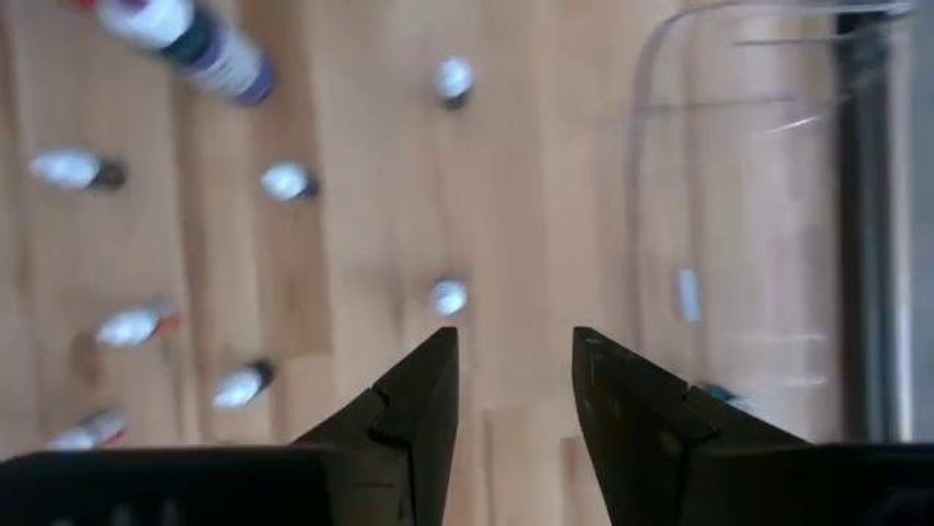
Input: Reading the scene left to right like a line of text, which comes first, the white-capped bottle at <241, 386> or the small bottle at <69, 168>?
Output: The small bottle.
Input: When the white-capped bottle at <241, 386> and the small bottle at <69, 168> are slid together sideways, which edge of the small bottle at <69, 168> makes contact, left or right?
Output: Right.
